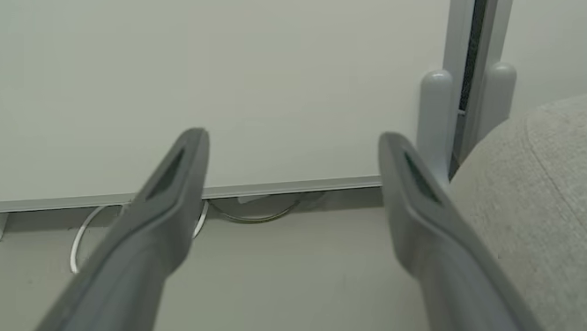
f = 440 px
Please report the distance between the lens and pixel (10,243). (in centimeters) 68.4 centimeters
How far does the camera sit from pixel (490,18)? (in centimeters) 49.9 centimeters
Roughly how much farther back than pixel (580,269) is pixel (362,292)? (in centimeters) 38.5 centimeters
Let me know whether pixel (496,5) is farther from the camera than 20 centimeters. Yes
Using depth, how far is pixel (10,243) from pixel (580,269)? (in centimeters) 75.6 centimeters
Could you estimate how far pixel (486,30) is from the camera? (in centimeters) 51.0 centimeters
